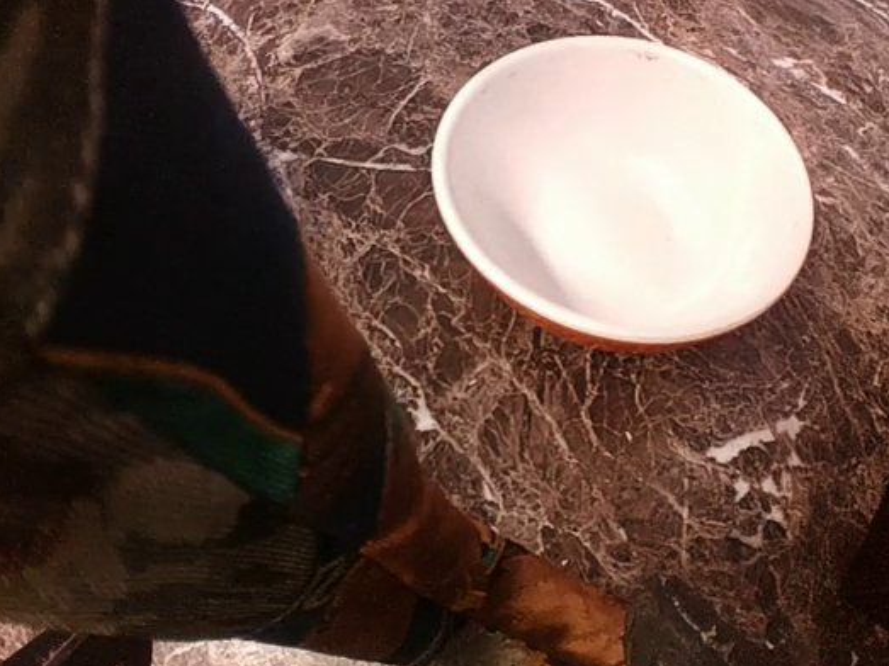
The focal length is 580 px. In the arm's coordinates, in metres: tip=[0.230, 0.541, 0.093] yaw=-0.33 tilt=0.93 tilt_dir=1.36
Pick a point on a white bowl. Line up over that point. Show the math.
White bowl: at (622, 187)
Going straight down, the gripper lands at: (430, 610)
Gap right in the picture ≈ 0.077 m
Gap up in the picture ≈ 0.135 m
Picture right, in the arm's axes = (cos(yaw), sin(yaw)) = (cos(-0.33), sin(-0.33)) = (0.946, -0.324)
Picture up, in the arm's axes = (-sin(yaw), cos(yaw)) = (0.324, 0.946)
Move = gap right · picture right + gap up · picture up = 0.077 · (0.946, -0.324) + 0.135 · (0.324, 0.946) = (0.117, 0.103) m
Target = tip + move = (0.230, 0.541) + (0.117, 0.103) = (0.347, 0.644) m
Length of the move = √(0.117² + 0.103²) = 0.156 m
Lined up to begin with (within 0.02 m)? 0.156 ≥ 0.02, so no
